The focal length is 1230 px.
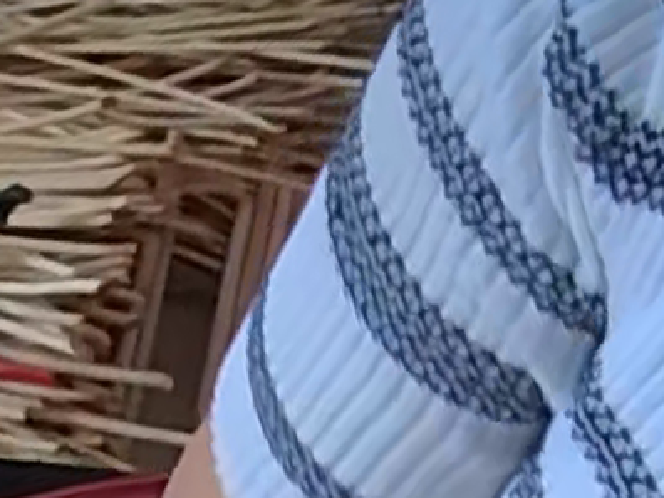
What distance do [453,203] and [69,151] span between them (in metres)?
0.728

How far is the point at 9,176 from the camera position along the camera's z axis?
94.3 cm

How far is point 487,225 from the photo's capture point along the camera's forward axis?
25.6 centimetres

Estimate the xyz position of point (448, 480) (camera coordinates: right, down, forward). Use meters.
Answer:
(0.028, 0.056, 0.303)

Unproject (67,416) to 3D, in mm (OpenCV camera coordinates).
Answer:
(-188, 119, 867)

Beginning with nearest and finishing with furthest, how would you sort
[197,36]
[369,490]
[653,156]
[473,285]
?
[653,156] → [473,285] → [369,490] → [197,36]

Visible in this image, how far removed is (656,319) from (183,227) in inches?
32.22

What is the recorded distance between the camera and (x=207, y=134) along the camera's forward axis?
1.056 metres

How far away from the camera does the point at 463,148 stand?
256 mm

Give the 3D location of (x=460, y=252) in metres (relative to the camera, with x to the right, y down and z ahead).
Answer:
(0.027, 0.001, 0.262)

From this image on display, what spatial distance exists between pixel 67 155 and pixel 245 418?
2.143ft

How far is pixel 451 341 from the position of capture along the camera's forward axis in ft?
0.900

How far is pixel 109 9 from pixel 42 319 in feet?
1.101

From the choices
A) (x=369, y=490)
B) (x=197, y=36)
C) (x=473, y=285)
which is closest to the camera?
(x=473, y=285)

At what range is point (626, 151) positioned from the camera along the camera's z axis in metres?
0.225

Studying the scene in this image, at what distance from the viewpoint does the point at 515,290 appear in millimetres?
258

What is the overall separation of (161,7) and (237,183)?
170 mm

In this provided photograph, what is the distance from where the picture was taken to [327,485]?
311 mm

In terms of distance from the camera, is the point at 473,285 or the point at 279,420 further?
the point at 279,420

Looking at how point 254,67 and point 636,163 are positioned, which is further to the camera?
point 254,67

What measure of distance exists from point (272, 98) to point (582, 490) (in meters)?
0.852

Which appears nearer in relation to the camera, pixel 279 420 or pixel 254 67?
pixel 279 420

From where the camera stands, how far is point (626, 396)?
0.795ft
